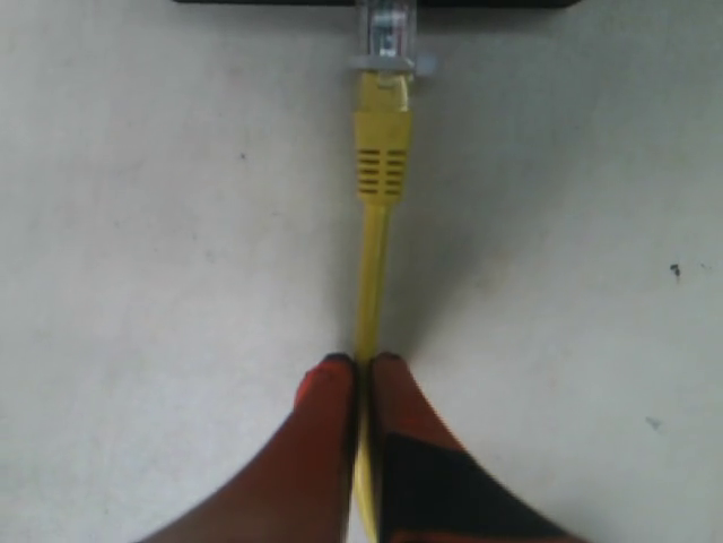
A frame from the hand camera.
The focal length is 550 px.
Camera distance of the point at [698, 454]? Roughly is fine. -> roughly 6 in
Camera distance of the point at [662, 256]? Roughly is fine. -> roughly 5 in
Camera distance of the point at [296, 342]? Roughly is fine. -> roughly 5 in
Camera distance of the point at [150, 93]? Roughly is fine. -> roughly 5 in
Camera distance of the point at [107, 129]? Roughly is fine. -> roughly 5 in
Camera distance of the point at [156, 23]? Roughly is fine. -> roughly 5 in
